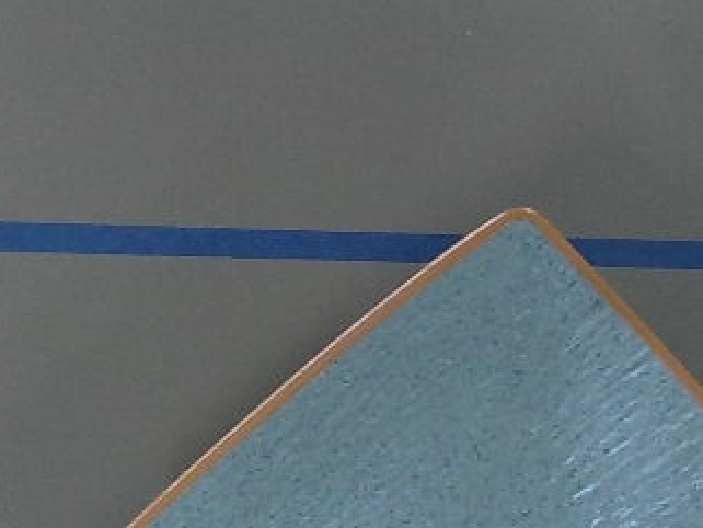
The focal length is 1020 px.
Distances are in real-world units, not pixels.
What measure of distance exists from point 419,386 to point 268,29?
0.138 meters

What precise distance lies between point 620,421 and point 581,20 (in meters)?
0.146

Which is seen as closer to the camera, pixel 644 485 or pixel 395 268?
pixel 644 485

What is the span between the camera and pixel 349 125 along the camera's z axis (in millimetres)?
356

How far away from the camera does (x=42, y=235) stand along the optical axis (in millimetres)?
347

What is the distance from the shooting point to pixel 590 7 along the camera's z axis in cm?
36.4

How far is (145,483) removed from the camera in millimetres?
348

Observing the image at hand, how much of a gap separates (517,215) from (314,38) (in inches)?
4.30

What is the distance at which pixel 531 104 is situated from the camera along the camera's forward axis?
362 mm

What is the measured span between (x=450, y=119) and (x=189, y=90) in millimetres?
91

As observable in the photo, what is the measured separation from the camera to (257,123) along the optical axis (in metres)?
0.354

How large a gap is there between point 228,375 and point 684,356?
0.163m

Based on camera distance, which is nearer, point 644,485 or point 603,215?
point 644,485

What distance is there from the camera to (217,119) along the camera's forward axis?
1.158 feet

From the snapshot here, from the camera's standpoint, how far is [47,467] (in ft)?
1.134

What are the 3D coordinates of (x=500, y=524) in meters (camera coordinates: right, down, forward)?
(0.046, 0.081, 0.313)

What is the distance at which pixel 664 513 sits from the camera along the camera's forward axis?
30.9cm

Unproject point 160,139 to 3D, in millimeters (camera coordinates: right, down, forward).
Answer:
(-65, -43, 351)

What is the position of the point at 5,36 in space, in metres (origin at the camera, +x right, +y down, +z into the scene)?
(-0.117, -0.077, 0.348)

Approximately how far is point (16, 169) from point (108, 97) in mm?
40

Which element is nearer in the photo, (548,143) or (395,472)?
(395,472)
